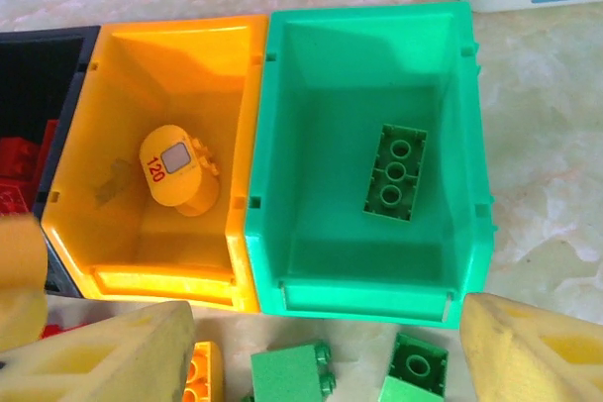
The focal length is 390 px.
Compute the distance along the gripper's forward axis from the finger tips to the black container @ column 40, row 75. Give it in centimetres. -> 24.8 cm
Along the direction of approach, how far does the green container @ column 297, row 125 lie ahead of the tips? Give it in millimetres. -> 188 mm
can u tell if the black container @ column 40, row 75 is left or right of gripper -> left
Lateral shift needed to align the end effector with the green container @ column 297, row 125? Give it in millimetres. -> left 17 mm
